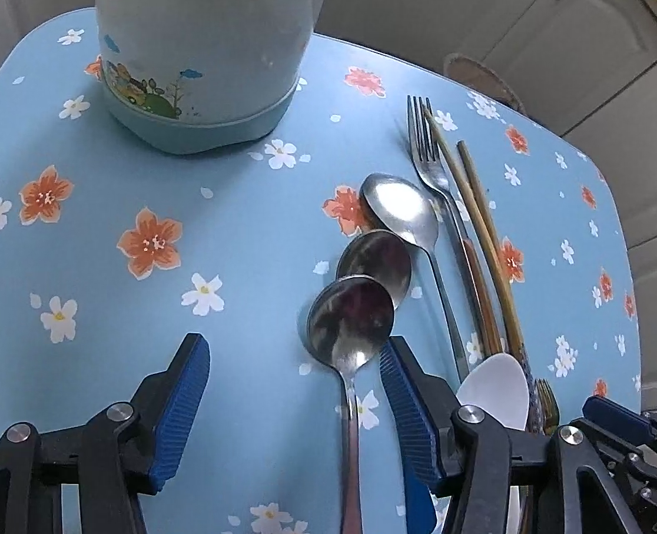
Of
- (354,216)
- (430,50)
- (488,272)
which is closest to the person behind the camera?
(354,216)

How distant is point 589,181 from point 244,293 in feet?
1.226

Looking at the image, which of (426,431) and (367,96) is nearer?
(426,431)

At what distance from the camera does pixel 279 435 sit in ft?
0.468

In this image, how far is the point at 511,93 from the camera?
30.50 inches

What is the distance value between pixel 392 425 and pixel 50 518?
148 millimetres

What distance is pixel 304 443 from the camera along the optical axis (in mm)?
145

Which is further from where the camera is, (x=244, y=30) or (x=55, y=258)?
(x=55, y=258)

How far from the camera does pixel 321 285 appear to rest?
0.555 feet

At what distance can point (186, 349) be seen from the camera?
0.106 m

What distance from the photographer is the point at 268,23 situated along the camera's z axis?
0.108 m

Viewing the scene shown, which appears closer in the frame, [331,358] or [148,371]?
[148,371]

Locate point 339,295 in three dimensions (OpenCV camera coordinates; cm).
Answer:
(0.4, 1.2, 14.7)

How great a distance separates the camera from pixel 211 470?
128 millimetres

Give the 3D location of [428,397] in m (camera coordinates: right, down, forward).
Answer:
(0.027, 0.034, 0.089)

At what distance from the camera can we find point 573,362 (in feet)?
0.732

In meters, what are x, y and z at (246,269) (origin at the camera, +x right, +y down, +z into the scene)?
(-0.036, 0.001, 0.159)

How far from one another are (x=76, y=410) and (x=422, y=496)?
16.7cm

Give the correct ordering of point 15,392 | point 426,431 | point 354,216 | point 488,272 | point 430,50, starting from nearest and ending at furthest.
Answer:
1. point 426,431
2. point 15,392
3. point 354,216
4. point 488,272
5. point 430,50

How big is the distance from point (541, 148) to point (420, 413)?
1.008 ft

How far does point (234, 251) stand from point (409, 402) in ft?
0.337

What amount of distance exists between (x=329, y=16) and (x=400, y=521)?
889 millimetres

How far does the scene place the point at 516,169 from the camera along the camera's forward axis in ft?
0.843
